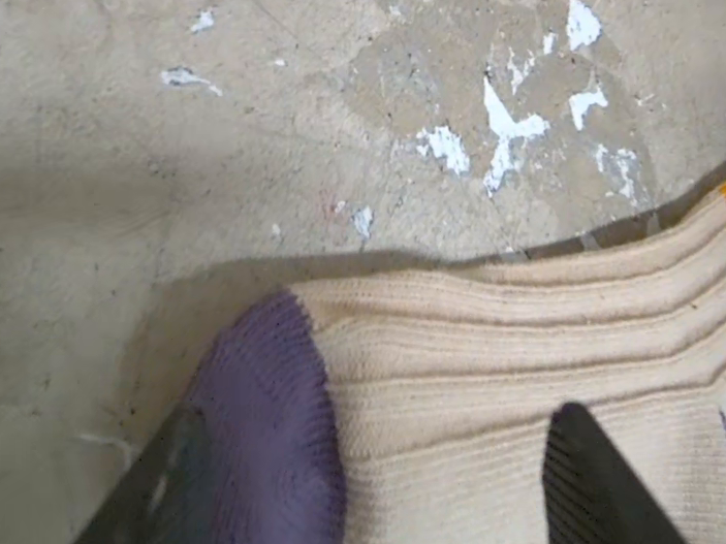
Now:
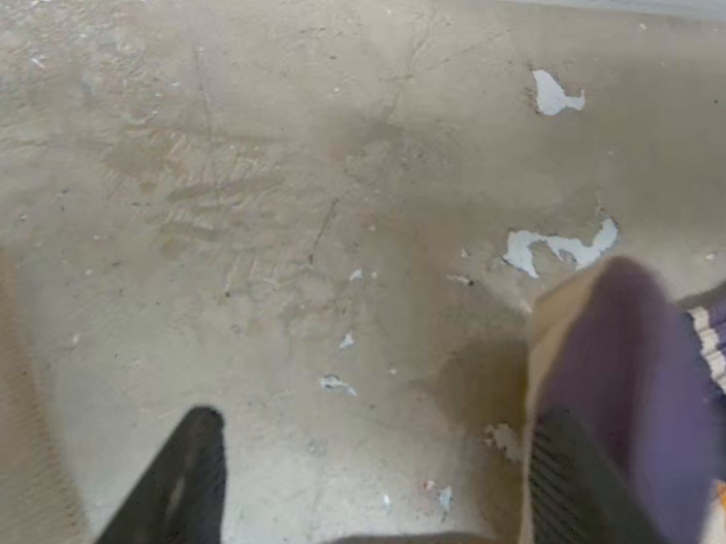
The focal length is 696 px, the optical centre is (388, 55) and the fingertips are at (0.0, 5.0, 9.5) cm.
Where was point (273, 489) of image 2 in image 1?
[90, 226]
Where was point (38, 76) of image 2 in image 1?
out of view
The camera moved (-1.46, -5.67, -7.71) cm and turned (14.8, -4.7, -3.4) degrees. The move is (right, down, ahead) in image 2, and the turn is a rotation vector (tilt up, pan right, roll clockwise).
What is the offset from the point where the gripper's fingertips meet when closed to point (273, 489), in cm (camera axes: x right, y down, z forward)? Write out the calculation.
In image 1: (90, 226)
Lens distortion: small
With the camera's turn undone = (90, 226) rotated by (-14.8, 4.7, 3.4) degrees = (114, 406)
Disparity in x = 114 - 273 = -159 px
Pixels from centre = 114 - 388 = -274 px
Depth = (focal length * move right - pixels from centre * move ahead) / disparity = (696 * (-1.46) - (-274) * (-7.71)) / (-159) = (-1016.16 - 2112.54) / (-159) = -3128.7 / (-159) = 19.7 cm
Right of the camera ~ -3.2 cm
Down from the camera ~ 11.5 cm
Offset = (right, down, depth) - fingertips = (-3.2, 11.5, 19.7) - (0.0, 5.0, 9.5) = (-3.2, 6.5, 10.2) cm
Would closing now pinch that exact spot? no
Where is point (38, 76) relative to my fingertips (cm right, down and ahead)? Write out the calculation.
In image 1: out of view, so can't triangulate
Depth ~ 21.3 cm
Right of the camera = (x - centre x) * depth / focal length = (38 - 388) * 21.3 / 696 = -10.7 cm
Down from the camera = (y - centre y) * depth / focal length = (76 - 55) * 21.3 / 696 = 0.6 cm
Offset = (right, down, depth) - fingertips = (-10.7, 0.6, 21.3) - (0.0, 5.0, 9.5) = (-10.7, -4.4, 11.8) cm
Would closing now pinch that exact spot? no
